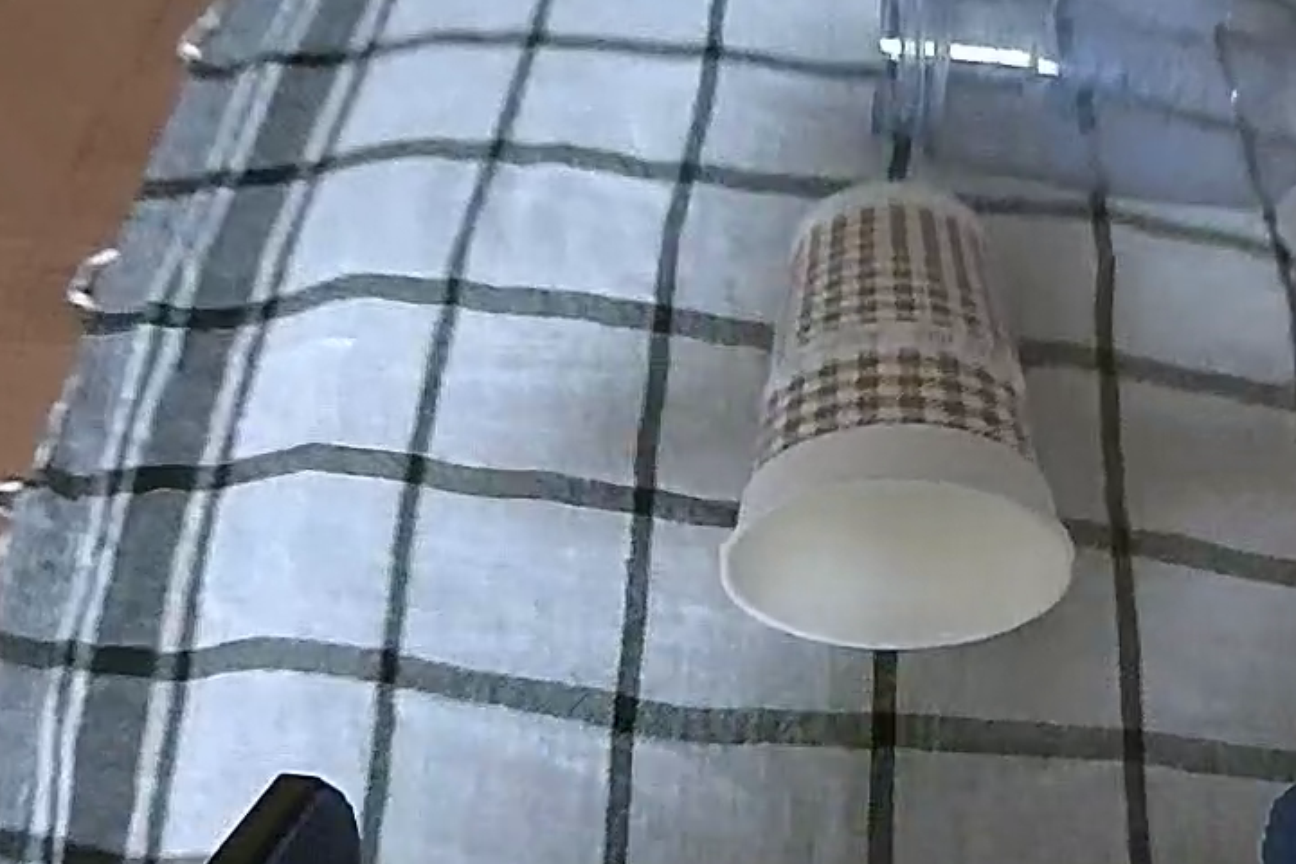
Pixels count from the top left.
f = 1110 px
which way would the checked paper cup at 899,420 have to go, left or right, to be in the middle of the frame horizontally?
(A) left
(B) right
A
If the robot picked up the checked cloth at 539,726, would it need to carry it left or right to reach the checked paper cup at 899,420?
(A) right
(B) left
A
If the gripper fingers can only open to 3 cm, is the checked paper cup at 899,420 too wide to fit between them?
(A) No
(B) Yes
B
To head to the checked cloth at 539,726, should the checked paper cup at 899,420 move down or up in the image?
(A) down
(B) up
A
